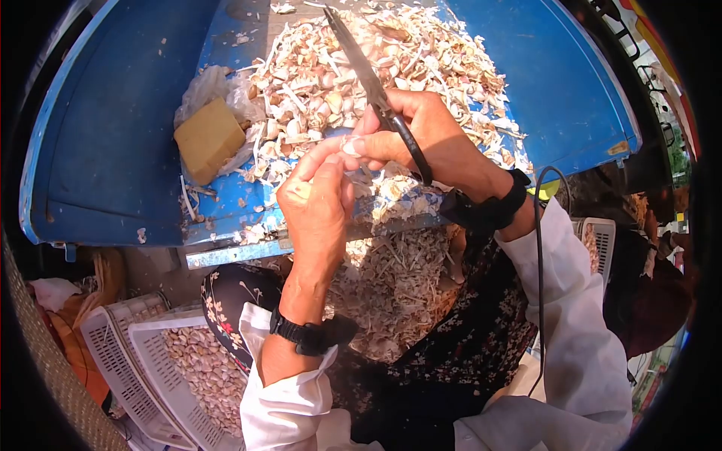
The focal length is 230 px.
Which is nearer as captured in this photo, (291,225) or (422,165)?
(422,165)

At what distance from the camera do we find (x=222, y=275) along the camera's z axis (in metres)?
0.241

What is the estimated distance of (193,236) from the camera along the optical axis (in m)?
0.259

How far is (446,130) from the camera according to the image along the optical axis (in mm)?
172

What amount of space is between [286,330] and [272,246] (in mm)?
109

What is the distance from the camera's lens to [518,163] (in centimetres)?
32.0

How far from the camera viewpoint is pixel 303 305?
20.4cm

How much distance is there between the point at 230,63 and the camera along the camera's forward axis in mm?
302

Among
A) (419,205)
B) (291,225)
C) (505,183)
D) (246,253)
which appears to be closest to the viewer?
(505,183)

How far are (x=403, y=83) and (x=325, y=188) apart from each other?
21.9cm

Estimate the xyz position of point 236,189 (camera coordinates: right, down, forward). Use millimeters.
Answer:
(-157, -33, 277)

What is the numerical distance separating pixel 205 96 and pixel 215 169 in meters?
0.114

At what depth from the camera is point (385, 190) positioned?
29.0 cm

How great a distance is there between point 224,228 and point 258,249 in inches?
2.19

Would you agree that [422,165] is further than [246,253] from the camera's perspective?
No

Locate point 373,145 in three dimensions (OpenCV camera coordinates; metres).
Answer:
(0.015, -0.060, 0.191)

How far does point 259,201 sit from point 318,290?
0.142m

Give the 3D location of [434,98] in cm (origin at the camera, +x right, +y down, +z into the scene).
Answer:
(6.7, -9.9, 17.0)

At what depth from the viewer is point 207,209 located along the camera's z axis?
268mm

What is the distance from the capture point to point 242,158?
0.878 ft

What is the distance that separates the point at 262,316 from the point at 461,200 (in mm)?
258

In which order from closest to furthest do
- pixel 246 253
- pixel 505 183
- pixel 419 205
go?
pixel 505 183 < pixel 246 253 < pixel 419 205

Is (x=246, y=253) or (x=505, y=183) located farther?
(x=246, y=253)
